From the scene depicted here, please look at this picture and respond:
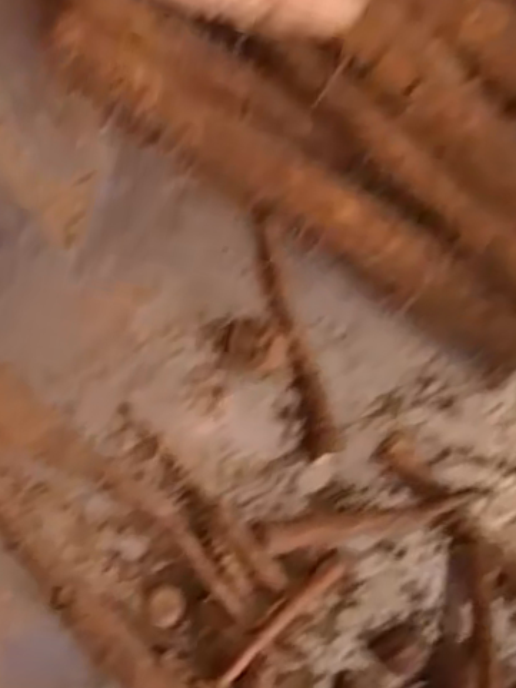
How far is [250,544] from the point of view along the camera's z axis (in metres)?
0.43

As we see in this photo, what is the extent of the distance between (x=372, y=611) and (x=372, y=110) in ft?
0.81

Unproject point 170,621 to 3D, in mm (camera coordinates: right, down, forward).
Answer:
(-41, 133, 417)

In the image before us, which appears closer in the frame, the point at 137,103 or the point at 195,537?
the point at 195,537

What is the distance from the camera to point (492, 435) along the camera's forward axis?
48.8 cm

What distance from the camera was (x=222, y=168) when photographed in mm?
501

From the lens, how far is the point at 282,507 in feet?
1.48

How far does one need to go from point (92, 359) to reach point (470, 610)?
22.8cm

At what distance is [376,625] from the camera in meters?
0.45

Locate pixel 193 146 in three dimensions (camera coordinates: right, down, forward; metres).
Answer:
(-0.036, -0.101, 0.501)

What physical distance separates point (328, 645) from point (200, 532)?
8.7 cm

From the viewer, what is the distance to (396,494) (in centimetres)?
46.3

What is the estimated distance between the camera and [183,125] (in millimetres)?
500

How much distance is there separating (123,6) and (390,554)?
0.31 m

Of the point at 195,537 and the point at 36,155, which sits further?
the point at 36,155

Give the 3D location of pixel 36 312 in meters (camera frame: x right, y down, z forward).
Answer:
(-0.114, -0.016, 0.461)

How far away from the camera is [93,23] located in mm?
498

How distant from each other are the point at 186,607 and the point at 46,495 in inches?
3.54

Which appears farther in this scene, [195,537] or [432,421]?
[432,421]

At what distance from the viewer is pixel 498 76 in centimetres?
47.6

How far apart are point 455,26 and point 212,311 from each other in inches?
6.71
